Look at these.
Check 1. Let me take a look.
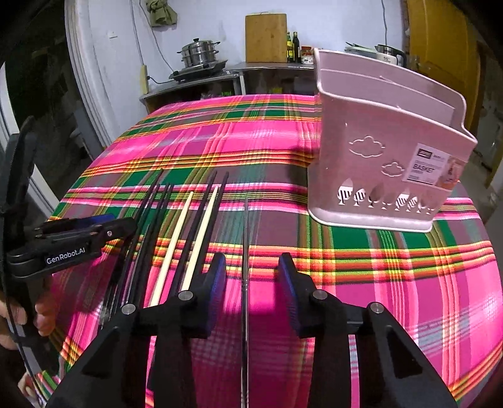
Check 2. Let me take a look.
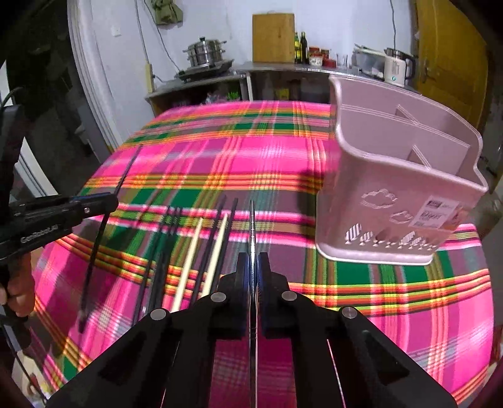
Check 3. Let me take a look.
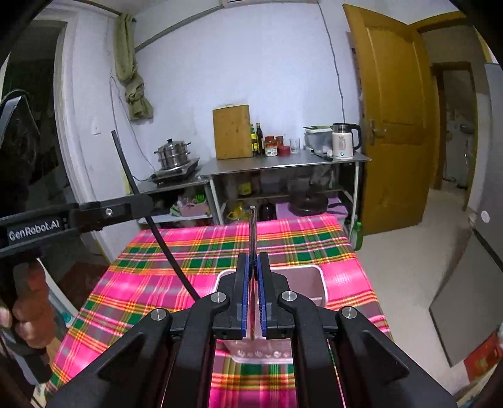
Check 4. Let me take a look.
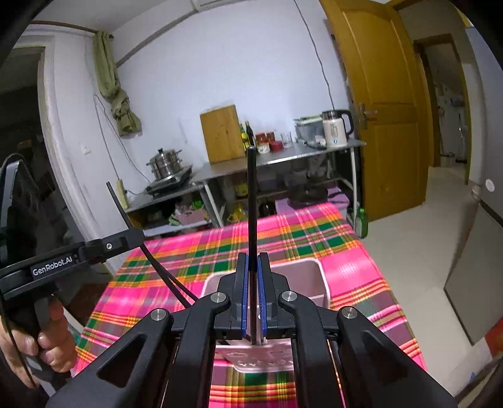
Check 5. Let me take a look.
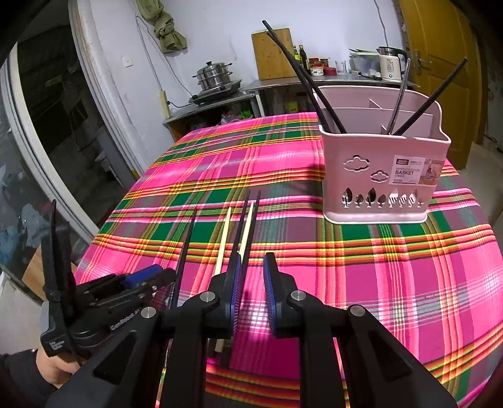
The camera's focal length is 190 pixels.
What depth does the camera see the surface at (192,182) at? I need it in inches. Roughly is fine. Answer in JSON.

{"answer_in": 14}

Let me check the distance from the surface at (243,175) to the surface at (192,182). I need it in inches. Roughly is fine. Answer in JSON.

{"answer_in": 4}

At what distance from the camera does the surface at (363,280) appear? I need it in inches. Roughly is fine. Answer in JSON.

{"answer_in": 6}

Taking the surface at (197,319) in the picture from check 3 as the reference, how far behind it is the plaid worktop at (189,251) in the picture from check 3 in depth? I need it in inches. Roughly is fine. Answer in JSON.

{"answer_in": 20}

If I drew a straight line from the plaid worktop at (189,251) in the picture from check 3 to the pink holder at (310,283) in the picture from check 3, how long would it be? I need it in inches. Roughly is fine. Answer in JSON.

{"answer_in": 16}

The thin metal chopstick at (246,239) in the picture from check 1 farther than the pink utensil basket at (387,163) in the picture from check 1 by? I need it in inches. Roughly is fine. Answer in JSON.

{"answer_in": 2}

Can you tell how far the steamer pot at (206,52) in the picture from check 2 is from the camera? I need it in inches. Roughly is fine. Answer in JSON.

{"answer_in": 36}

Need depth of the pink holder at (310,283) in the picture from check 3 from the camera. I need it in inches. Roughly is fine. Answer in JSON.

{"answer_in": 10}

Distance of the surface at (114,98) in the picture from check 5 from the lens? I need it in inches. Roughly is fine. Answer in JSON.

{"answer_in": 34}

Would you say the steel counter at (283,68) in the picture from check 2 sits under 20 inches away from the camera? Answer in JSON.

{"answer": false}

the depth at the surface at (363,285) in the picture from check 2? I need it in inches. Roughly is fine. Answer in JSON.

{"answer_in": 6}

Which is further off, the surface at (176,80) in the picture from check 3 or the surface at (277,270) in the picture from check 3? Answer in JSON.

{"answer": "surface at (176,80) in the picture from check 3"}

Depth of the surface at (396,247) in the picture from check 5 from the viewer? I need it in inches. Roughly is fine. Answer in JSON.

{"answer_in": 6}

